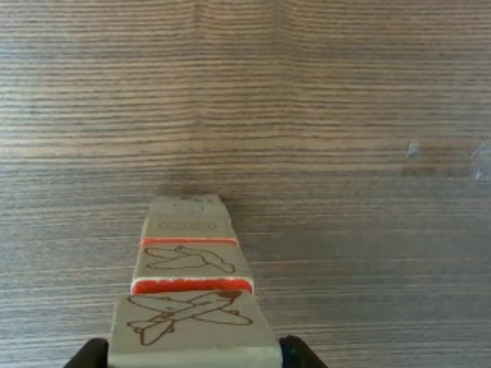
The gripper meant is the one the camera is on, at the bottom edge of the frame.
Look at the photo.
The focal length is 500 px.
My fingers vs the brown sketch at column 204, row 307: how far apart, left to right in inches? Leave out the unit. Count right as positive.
0.1
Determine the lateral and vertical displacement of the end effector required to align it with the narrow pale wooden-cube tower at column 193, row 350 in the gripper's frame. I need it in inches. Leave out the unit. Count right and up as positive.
(0.0, 0.3)
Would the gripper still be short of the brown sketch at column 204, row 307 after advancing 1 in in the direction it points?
No.
